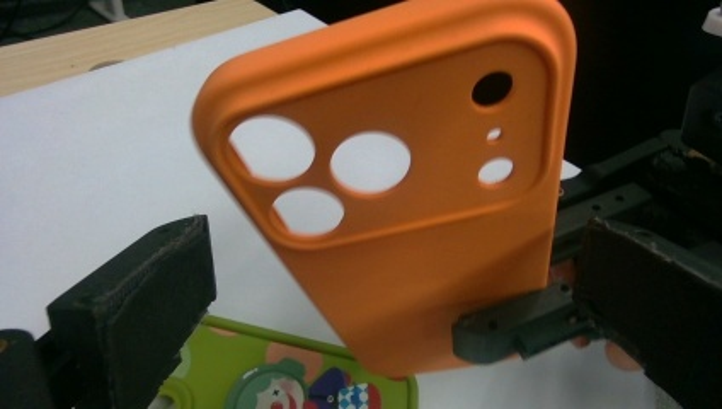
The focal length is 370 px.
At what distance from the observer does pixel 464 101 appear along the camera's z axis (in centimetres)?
7.6

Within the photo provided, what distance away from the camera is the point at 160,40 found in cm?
40.0

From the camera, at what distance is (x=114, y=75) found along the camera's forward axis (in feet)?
1.026

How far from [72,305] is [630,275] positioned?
9.6 centimetres

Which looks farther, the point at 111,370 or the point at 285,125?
the point at 285,125

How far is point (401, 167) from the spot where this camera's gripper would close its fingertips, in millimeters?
227

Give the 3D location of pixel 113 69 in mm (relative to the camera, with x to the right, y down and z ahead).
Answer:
(-214, -117, 317)

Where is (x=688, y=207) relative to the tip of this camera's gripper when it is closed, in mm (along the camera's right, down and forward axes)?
(108, -7, 18)

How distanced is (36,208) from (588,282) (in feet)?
0.933

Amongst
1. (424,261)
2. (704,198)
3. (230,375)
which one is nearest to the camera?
(424,261)

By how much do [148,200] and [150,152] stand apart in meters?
0.046

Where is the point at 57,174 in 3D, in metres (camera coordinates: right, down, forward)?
(-0.199, -0.020, 0.240)

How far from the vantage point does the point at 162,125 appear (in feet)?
0.955

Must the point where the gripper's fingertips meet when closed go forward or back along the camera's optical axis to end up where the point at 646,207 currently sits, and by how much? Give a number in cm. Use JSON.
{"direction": "forward", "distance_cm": 2.8}

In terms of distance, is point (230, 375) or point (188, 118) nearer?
point (230, 375)

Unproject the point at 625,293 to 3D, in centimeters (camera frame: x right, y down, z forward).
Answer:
(5.2, 1.8, 7.2)

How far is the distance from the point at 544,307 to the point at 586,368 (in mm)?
188

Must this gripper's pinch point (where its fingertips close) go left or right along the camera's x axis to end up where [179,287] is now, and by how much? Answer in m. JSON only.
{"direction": "left", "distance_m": 0.046}

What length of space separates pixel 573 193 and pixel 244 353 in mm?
173

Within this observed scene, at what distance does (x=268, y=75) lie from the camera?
0.072 meters

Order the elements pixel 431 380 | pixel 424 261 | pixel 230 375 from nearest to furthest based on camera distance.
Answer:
1. pixel 424 261
2. pixel 230 375
3. pixel 431 380

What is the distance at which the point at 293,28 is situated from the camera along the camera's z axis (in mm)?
444

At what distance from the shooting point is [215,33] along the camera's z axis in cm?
43.5

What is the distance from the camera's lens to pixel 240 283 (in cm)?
22.6

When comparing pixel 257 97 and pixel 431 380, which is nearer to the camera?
pixel 257 97

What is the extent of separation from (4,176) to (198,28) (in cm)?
28.0

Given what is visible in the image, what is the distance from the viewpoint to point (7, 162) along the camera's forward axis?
0.236 m
